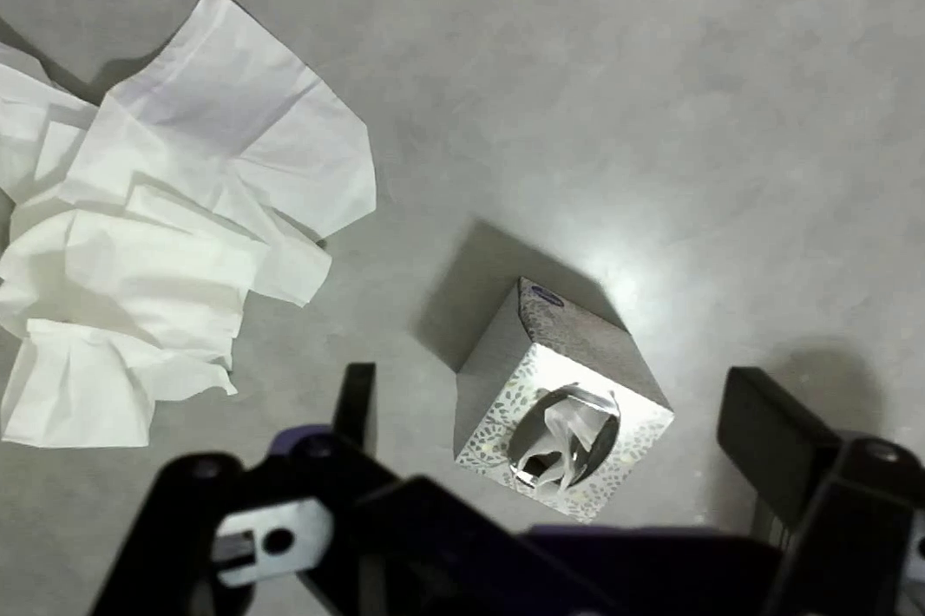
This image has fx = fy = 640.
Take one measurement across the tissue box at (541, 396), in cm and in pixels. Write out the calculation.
True size ~ 16.2 cm
Opposite edges: (468, 358), (646, 452)
Apparent size = sqrt((646 - 468)**2 + (452 - 358)**2) = 201 px
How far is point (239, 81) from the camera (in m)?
0.482
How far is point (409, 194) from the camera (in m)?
0.514
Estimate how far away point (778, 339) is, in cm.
53.9
